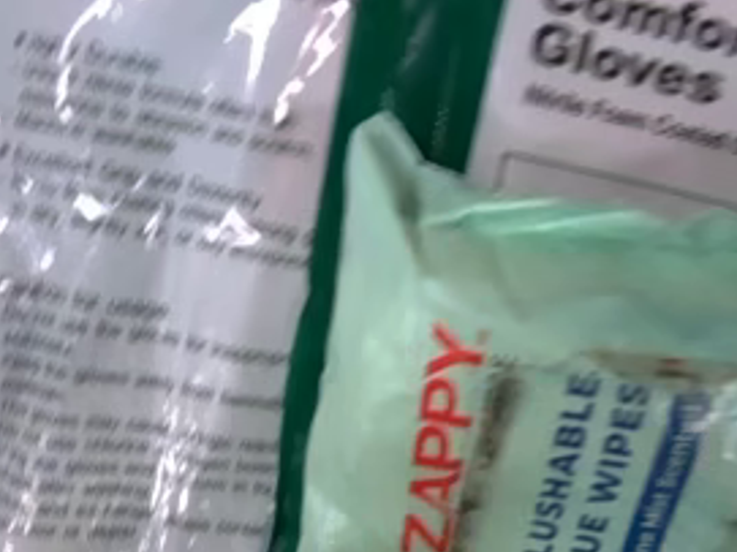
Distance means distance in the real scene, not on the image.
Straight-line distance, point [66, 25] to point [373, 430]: 0.069 metres.
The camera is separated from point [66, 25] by 0.126 metres.
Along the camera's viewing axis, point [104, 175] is 0.128 metres out.
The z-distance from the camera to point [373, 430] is 0.108 metres.
